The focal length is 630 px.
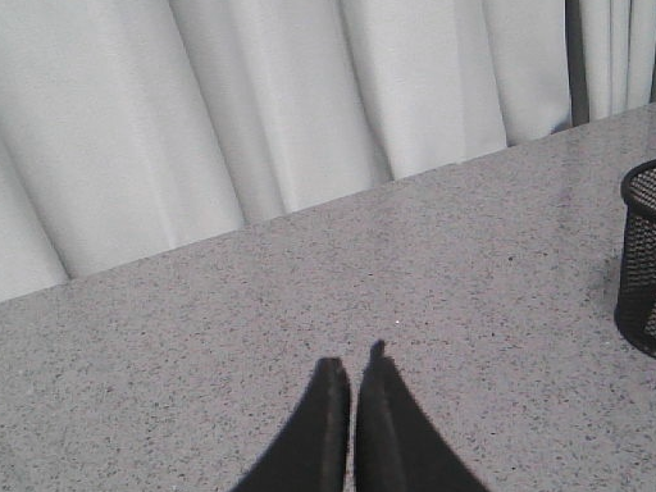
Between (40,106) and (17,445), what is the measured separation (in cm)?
26.4

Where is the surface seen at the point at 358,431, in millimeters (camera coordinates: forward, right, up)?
(101, 5, -29)

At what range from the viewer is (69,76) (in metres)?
0.51

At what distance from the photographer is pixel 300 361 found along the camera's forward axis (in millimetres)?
425

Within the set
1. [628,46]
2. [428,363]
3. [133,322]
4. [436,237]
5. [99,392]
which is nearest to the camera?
[428,363]

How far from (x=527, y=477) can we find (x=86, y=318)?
1.139 ft

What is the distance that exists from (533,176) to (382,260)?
18.6cm

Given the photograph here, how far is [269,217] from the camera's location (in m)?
0.62

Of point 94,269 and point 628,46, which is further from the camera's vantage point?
point 628,46

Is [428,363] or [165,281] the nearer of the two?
[428,363]

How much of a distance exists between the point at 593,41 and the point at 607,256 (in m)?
0.29

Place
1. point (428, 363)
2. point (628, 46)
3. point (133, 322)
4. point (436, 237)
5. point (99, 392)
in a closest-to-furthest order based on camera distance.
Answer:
point (428, 363) < point (99, 392) < point (133, 322) < point (436, 237) < point (628, 46)

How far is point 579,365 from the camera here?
38.0 cm

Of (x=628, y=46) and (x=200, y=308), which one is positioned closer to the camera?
(x=200, y=308)

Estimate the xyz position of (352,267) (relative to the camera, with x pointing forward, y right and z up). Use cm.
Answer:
(50.8, 2.0, -1.7)

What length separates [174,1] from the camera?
50.7cm

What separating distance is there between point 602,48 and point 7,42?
0.56 metres

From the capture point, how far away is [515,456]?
1.102 feet

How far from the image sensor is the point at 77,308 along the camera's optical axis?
52.0cm

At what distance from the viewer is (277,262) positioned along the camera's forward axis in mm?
533

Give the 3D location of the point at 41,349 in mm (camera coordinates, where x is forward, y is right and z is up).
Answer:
(482, -211, -76)

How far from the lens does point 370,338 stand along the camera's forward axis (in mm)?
433

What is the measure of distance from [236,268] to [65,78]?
0.20 metres
